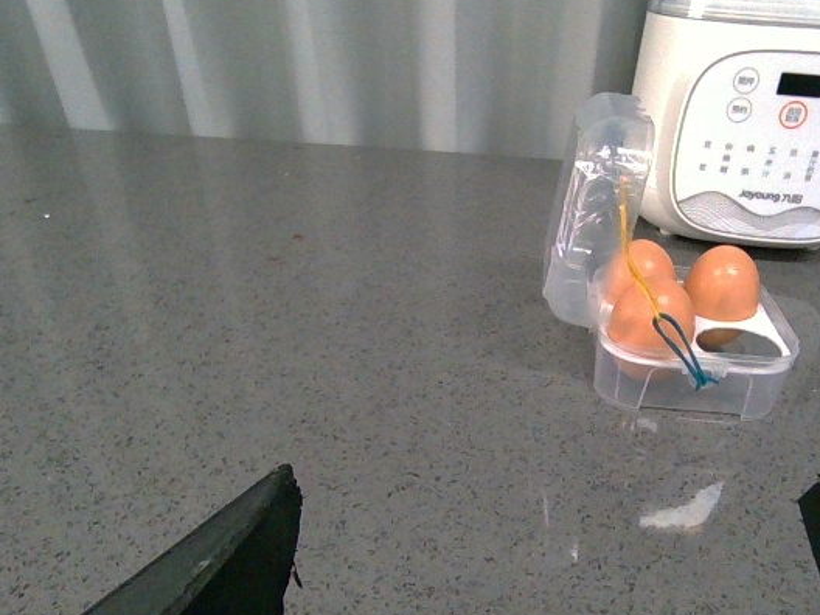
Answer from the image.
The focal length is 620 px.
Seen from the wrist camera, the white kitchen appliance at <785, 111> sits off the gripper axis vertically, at 0.1 inches up.
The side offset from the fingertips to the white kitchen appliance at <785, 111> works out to 7.8 inches right.
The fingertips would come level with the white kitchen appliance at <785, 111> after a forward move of 15.5 inches.
